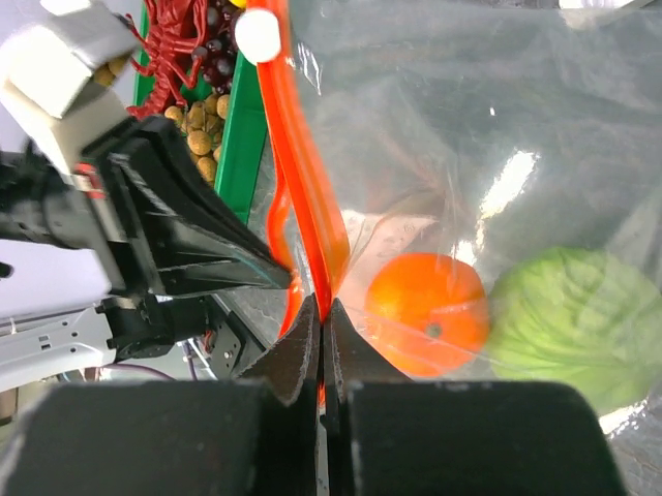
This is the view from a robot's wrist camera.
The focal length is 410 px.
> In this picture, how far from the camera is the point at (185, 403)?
About 0.033m.
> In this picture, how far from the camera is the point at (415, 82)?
About 0.352m.
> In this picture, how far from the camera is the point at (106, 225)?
About 0.213m.
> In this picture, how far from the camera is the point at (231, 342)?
About 0.570m.
